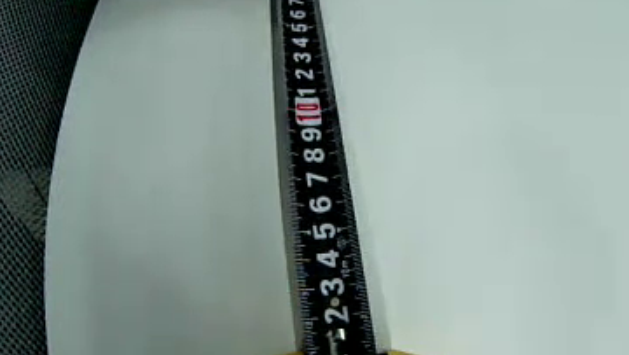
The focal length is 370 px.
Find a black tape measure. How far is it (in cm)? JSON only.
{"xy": [320, 228], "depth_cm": 11.9}
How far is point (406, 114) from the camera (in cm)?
15.9
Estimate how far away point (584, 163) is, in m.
0.15
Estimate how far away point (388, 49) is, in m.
0.17
